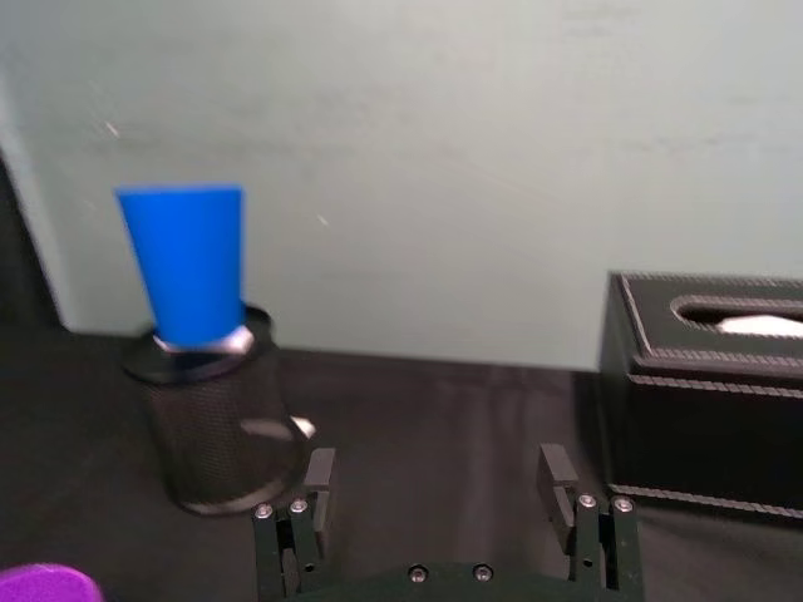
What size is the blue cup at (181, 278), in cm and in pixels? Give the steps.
Actual size: about 8.4 cm
Opposite edges: (179, 186), (183, 347)
Size in pixels = sqrt((183 - 179)^2 + (347 - 186)^2) = 161 px
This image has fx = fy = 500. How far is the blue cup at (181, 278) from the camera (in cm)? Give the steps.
Depth = focal length * actual size / size in pixels = 500 * 8.4 / 161 = 26.1 cm
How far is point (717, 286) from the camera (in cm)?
32.7
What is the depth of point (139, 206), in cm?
23.3
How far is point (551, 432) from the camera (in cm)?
33.7
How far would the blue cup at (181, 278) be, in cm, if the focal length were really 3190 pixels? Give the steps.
Depth = focal length * actual size / size in pixels = 3190 * 8.4 / 161 = 166.4 cm
